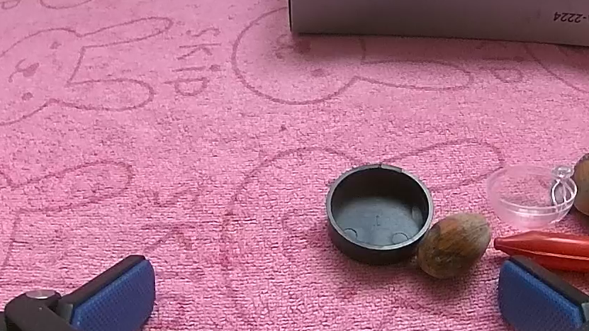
Question: Distance from camera: which is greater, the brown nut at 452,245 or the pink bunny-print cloth at 105,88?
Answer: the pink bunny-print cloth

Question: I need the width of the brown nut at 452,245.
Answer: 2.4 centimeters

Question: Compute the depth of the red whistle at 558,251 in camera coordinates.
Answer: 15.3 centimeters

